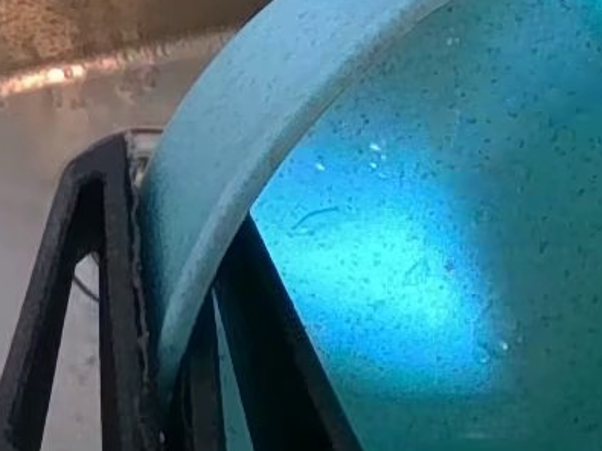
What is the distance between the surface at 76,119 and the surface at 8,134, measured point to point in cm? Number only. 4.1
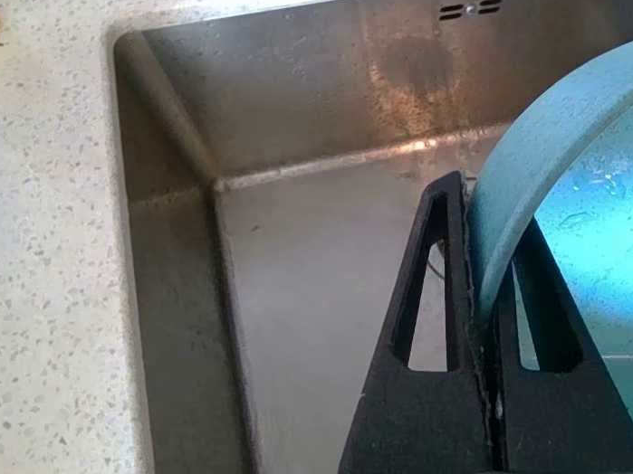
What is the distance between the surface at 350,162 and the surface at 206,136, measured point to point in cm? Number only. 14.2
